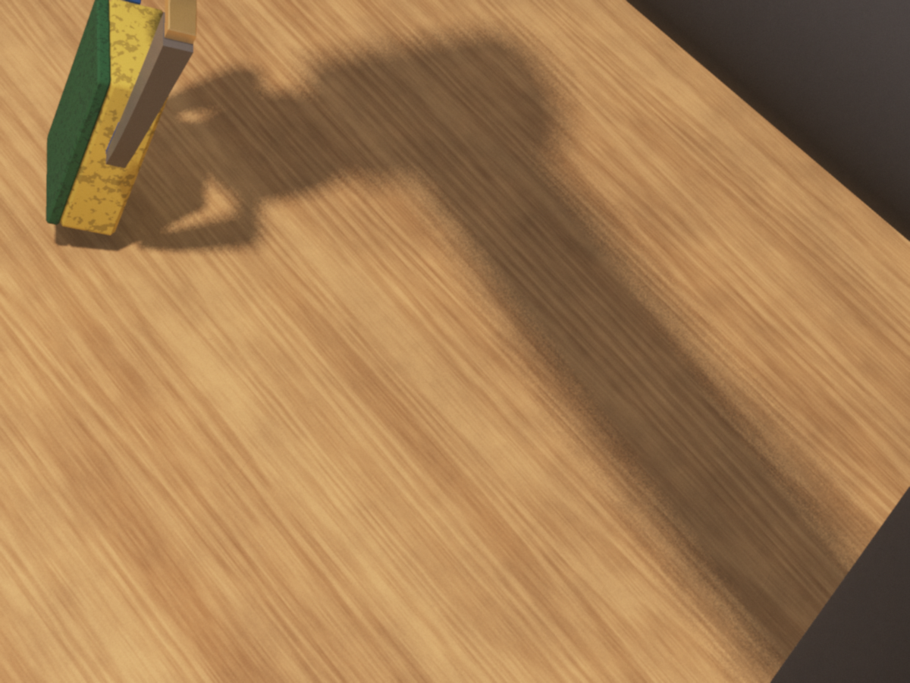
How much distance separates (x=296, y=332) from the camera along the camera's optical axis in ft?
3.06

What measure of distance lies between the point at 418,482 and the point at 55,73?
30.5cm

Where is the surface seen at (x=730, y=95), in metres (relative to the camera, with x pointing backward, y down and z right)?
(-1.116, -0.140, 0.157)

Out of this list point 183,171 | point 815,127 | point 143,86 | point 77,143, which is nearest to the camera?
point 815,127

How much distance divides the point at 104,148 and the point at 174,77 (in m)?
0.09

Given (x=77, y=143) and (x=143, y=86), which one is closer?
(x=143, y=86)

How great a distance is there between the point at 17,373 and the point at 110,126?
11.9 cm

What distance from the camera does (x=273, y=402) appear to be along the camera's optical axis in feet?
2.96

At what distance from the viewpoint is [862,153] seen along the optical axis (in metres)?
0.40

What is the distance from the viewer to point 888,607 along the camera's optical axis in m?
0.42

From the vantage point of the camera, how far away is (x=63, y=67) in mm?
1019

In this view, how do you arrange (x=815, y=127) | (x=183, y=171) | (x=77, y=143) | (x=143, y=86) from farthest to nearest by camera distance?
(x=183, y=171), (x=77, y=143), (x=143, y=86), (x=815, y=127)

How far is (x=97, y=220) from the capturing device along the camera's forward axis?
0.92 metres

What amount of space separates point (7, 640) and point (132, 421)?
12.6cm

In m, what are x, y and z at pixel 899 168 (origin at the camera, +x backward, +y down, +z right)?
(-0.389, -0.034, 0.088)

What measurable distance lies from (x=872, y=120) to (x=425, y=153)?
25.49 inches

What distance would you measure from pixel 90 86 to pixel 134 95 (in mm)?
46

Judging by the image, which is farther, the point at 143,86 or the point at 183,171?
the point at 183,171

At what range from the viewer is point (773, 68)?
42.5cm

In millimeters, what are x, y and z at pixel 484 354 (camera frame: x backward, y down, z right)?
(-948, 6, 14)

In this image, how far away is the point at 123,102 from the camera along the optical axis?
2.843 feet

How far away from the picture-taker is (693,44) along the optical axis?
460mm

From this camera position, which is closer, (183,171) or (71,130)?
(71,130)
